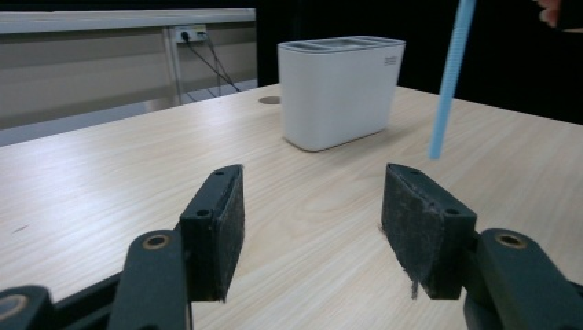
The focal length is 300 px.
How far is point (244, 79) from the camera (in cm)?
188.6
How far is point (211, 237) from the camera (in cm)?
6.9
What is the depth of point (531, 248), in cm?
6.1
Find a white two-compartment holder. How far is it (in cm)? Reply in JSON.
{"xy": [340, 88], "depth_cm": 32.1}
